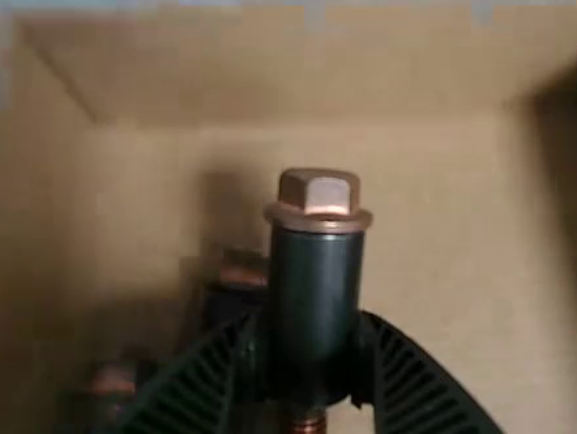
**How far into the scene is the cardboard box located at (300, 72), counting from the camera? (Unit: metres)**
0.149 m.

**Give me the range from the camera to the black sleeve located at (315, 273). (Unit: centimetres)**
11.2 cm.

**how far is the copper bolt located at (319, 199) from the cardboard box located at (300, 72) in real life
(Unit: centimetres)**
5.0 cm.

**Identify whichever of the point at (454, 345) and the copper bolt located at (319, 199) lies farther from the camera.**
The point at (454, 345).

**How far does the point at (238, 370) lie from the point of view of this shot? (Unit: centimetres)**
10.8 cm.

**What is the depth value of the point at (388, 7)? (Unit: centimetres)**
12.8 cm.

